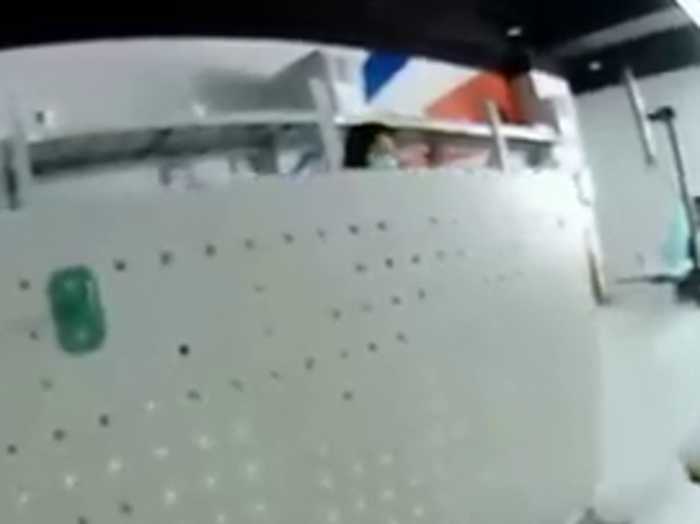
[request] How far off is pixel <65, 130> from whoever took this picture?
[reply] 200.7 cm
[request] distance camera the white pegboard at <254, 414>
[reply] 30.4 cm
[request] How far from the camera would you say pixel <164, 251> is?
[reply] 28.2 cm
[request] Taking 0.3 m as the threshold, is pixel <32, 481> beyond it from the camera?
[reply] no
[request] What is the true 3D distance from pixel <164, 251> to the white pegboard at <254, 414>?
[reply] 10.7 cm
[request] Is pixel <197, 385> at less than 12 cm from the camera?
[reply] no
